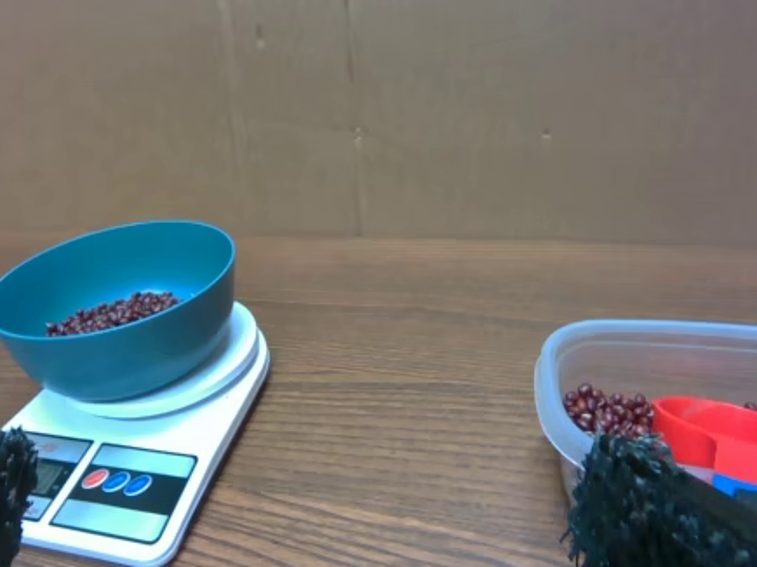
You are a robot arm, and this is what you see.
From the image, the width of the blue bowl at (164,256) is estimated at 13.5 cm.
